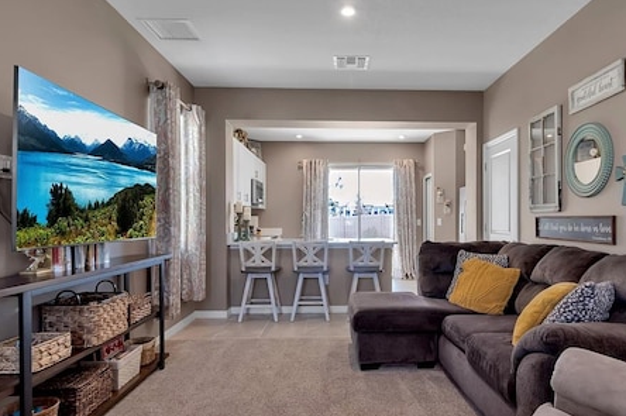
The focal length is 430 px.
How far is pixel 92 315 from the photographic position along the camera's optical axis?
99.0 inches

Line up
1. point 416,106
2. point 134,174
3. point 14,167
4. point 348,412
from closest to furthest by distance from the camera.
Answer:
1. point 14,167
2. point 348,412
3. point 134,174
4. point 416,106

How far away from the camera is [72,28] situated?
2933 mm

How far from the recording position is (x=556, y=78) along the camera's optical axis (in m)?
3.44

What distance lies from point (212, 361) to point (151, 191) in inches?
57.2

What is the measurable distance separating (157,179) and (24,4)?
1.51 metres

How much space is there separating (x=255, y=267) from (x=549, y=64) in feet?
11.7

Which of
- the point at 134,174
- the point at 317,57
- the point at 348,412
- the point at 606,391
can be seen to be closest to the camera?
the point at 606,391

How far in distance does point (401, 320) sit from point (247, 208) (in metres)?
3.81

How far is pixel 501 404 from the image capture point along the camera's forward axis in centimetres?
201

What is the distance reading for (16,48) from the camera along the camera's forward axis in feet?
7.96

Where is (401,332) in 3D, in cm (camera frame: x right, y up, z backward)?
(68, -95, -315)

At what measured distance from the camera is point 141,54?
3.87 metres

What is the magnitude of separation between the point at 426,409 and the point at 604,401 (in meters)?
1.37

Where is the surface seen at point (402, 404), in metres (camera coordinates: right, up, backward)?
(0.56, -1.22, -2.56)

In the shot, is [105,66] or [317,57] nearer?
[105,66]

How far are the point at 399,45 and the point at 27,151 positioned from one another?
2.95 meters

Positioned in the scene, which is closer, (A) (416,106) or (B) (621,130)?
(B) (621,130)

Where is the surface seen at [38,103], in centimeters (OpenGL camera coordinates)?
(-127, 48, -216)

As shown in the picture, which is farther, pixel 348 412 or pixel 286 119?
pixel 286 119

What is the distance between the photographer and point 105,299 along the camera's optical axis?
276 cm

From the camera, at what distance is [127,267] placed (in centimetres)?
282

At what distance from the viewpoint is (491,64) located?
4.21 meters
